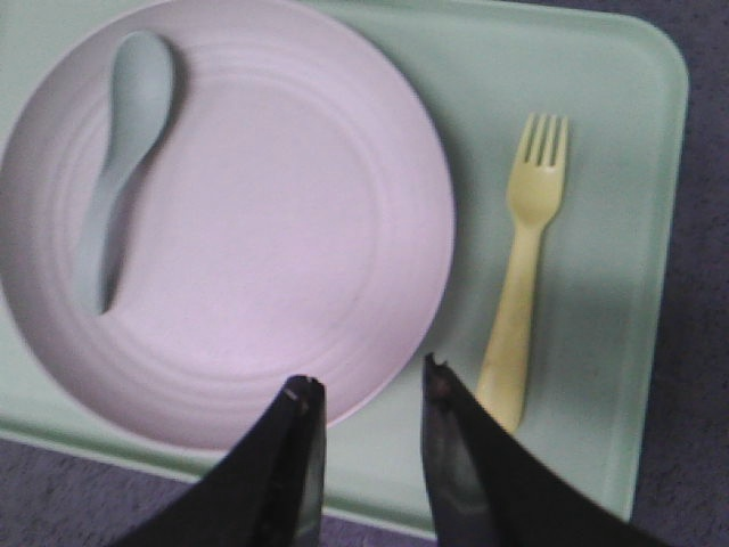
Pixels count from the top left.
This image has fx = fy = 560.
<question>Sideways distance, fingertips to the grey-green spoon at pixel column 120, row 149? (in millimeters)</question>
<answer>127 mm to the left</answer>
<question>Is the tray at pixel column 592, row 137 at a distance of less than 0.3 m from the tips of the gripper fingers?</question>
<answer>Yes</answer>
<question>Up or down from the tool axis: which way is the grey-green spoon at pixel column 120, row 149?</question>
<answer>Up</answer>
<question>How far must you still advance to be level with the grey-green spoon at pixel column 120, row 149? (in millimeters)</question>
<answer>Around 190 mm</answer>
